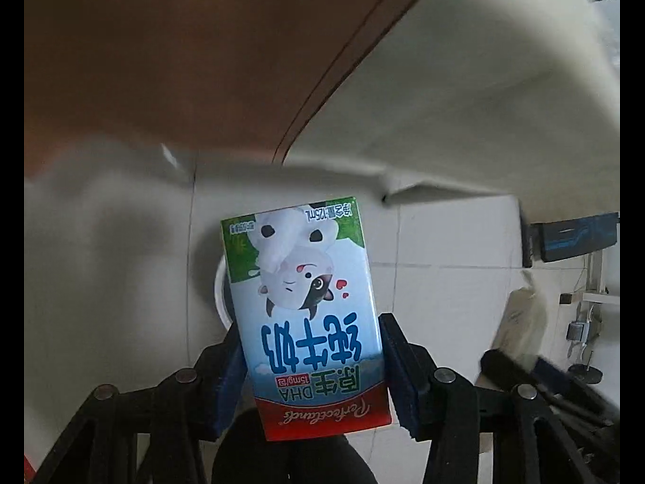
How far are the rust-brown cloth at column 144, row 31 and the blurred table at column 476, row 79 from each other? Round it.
17 centimetres
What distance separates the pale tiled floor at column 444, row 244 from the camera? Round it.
93 centimetres
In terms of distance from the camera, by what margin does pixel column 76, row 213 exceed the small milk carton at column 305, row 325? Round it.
51 centimetres
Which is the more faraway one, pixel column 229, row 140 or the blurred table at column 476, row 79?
Pixel column 229, row 140
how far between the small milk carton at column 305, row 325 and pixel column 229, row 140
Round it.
20 centimetres
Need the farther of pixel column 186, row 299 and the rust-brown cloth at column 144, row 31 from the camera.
Pixel column 186, row 299
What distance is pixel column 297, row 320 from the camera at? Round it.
9 centimetres
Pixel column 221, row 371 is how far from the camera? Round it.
8 centimetres
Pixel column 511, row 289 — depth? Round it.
106 centimetres
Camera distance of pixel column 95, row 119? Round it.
16 centimetres
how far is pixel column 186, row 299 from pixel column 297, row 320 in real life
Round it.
72 centimetres
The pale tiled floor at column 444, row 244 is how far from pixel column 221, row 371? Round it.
97 centimetres
